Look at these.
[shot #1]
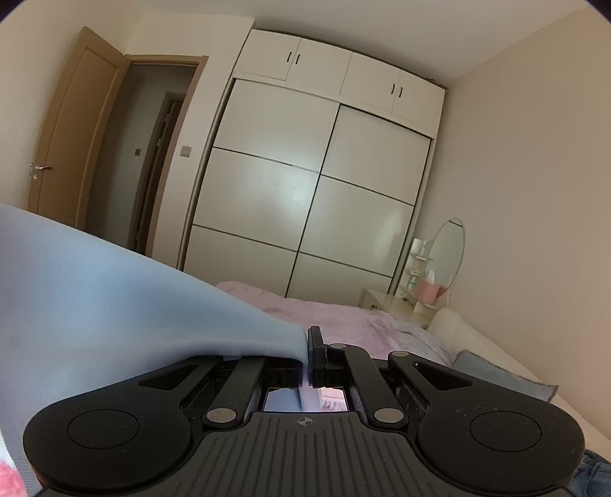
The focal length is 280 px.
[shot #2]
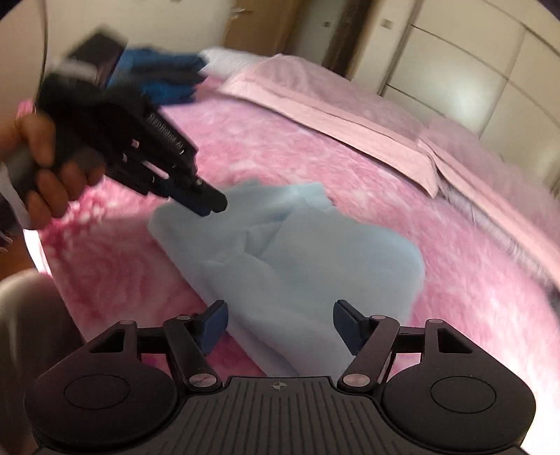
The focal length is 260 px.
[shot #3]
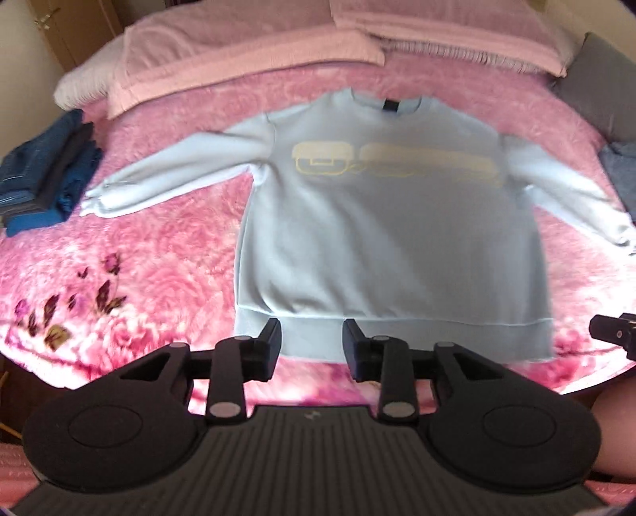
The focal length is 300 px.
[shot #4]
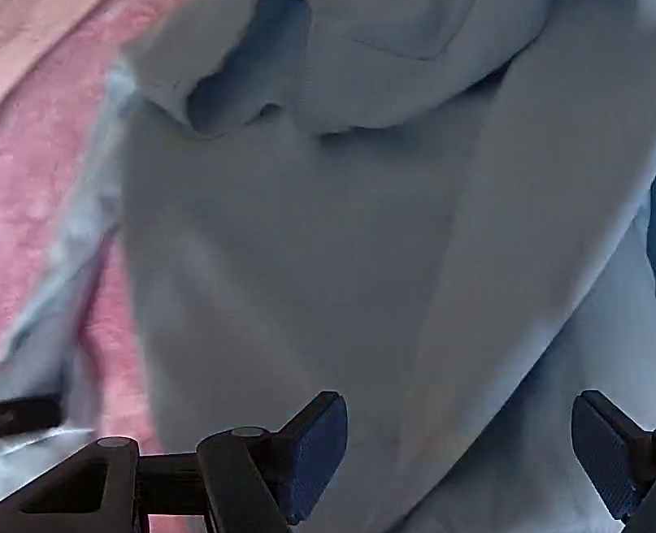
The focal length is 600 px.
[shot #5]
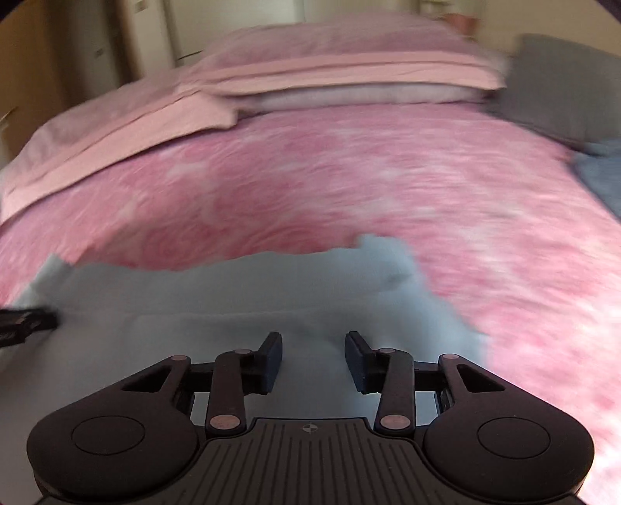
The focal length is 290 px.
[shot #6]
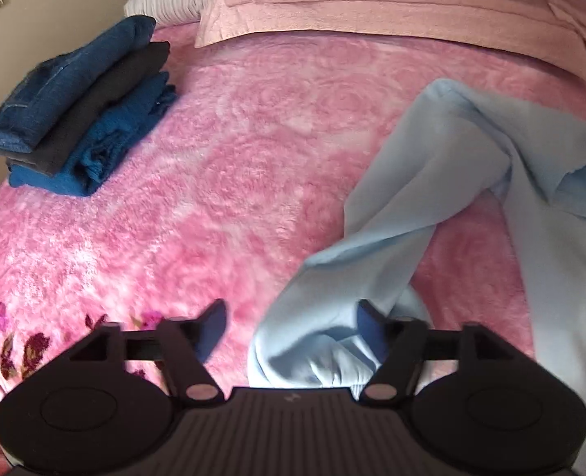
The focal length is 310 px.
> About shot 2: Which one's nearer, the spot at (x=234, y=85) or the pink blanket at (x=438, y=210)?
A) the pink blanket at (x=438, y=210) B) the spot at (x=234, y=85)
A)
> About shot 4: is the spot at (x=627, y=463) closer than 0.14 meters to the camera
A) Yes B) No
A)
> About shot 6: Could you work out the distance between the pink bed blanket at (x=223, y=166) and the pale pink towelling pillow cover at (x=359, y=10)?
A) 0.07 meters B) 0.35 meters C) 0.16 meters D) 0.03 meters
B)
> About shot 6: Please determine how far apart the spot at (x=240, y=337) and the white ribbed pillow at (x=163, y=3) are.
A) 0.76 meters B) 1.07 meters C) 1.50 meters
A)
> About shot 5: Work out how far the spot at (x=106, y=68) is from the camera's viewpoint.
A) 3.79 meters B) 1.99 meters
B)
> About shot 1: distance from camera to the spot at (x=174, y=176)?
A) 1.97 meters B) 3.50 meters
A)
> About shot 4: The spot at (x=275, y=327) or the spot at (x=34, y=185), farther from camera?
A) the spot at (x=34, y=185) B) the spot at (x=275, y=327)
A)
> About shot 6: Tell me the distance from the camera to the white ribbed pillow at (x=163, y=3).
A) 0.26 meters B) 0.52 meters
B)
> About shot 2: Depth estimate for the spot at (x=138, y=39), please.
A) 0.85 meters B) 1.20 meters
B)
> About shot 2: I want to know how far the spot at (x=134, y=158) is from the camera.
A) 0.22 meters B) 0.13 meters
A)
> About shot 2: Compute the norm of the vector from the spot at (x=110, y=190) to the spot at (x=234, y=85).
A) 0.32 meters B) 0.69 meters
B)
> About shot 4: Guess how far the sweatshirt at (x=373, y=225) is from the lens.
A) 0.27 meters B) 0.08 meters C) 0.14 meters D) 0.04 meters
A)
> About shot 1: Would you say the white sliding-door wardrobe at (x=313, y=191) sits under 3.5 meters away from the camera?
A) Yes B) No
A)
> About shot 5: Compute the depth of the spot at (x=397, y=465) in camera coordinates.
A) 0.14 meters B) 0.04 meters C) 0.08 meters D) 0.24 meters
B)
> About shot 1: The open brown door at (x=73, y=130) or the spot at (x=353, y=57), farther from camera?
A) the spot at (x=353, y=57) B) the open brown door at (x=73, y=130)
A)
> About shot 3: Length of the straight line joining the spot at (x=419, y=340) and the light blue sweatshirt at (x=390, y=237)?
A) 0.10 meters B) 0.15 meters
B)
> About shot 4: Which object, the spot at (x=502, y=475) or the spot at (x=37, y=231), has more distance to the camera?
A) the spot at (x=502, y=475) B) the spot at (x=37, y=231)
B)
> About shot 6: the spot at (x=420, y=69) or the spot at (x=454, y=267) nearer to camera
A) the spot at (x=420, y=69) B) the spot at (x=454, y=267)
B)
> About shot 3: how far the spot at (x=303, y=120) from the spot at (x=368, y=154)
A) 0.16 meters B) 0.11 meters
A)
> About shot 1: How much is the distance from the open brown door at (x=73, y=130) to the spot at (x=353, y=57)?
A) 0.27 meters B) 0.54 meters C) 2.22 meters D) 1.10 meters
C)
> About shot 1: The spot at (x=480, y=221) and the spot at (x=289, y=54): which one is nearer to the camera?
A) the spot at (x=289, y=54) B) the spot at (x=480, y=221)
B)
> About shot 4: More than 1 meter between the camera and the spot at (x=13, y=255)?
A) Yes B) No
B)
